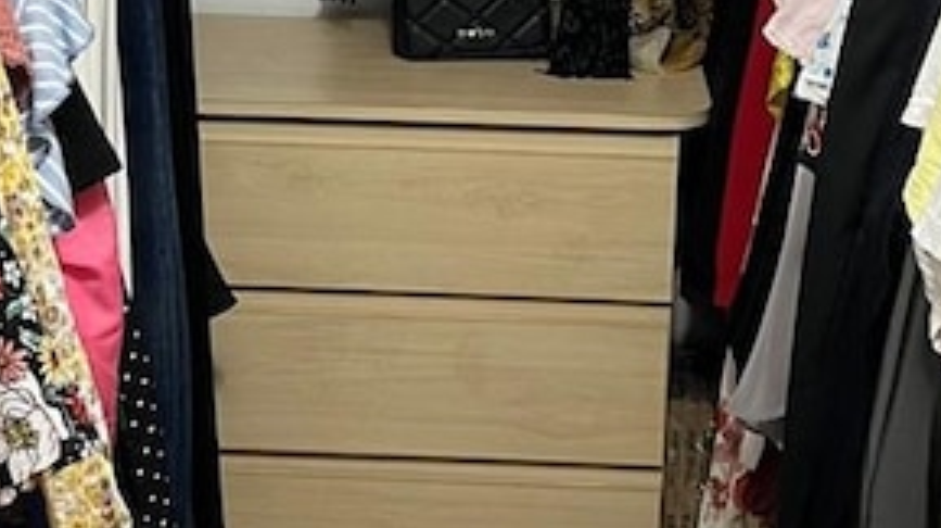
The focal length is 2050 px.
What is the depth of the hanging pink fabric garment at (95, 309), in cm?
149.3
